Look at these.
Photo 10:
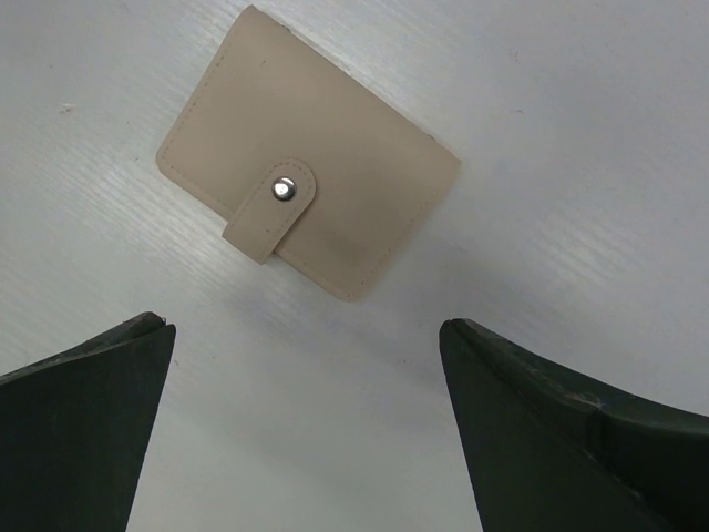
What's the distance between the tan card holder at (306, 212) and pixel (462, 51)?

9 cm

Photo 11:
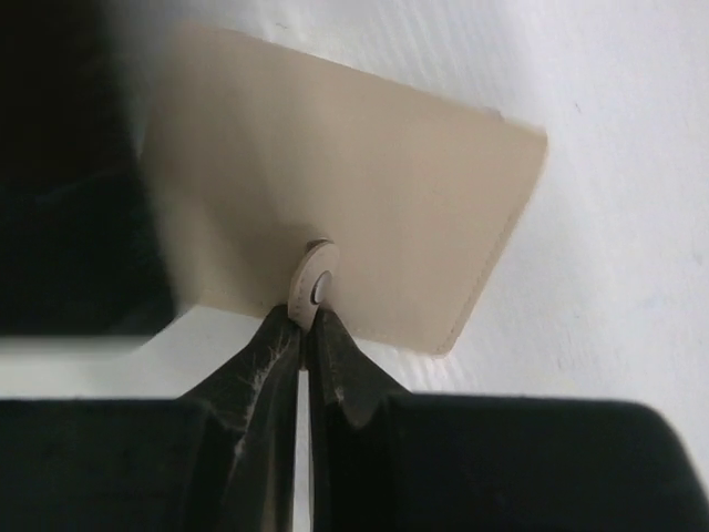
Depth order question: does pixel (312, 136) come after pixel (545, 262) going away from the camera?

Nope

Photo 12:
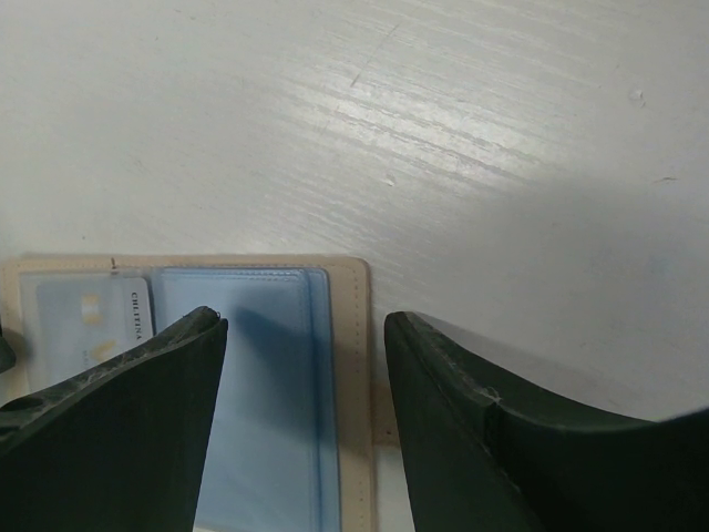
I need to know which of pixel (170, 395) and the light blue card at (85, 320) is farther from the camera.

The light blue card at (85, 320)

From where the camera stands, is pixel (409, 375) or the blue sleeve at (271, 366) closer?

Pixel (409, 375)

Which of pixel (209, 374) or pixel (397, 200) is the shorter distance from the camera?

Pixel (209, 374)

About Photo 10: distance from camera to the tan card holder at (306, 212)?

21 cm

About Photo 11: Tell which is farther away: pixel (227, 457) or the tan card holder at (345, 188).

The tan card holder at (345, 188)

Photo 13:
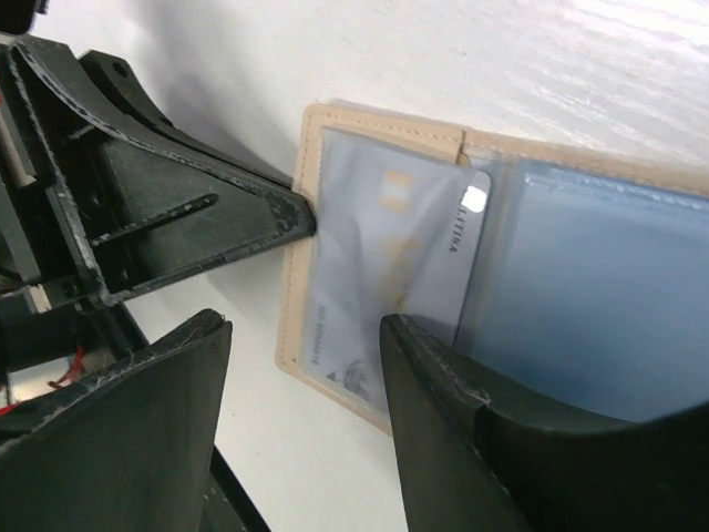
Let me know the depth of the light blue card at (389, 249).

16 cm

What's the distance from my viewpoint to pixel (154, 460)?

8 cm

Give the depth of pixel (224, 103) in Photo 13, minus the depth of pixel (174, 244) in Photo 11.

6 cm

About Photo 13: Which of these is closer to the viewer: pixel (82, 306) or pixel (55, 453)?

Pixel (55, 453)

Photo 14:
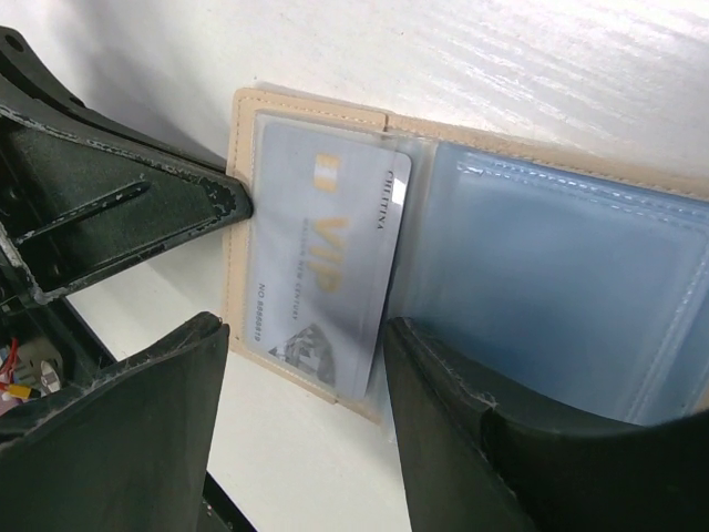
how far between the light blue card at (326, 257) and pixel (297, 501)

13 cm

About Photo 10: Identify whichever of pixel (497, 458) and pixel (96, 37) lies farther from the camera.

Pixel (96, 37)

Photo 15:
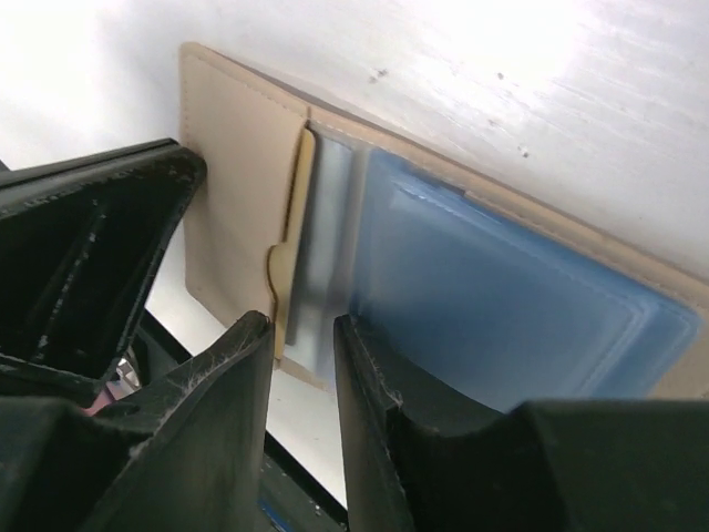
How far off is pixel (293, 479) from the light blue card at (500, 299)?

18 cm

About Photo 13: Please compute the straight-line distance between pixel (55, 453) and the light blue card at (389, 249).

12 cm

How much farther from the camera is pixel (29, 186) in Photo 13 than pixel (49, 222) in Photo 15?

4 cm

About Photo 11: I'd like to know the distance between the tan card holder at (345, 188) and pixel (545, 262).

8 cm

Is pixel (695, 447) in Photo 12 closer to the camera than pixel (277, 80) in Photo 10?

Yep

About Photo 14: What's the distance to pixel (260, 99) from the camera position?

16 cm

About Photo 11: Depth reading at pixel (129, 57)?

13 cm

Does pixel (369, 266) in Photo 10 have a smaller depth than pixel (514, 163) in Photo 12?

Nope

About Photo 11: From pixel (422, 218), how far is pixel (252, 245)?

5 cm

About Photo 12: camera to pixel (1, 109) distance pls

19 cm

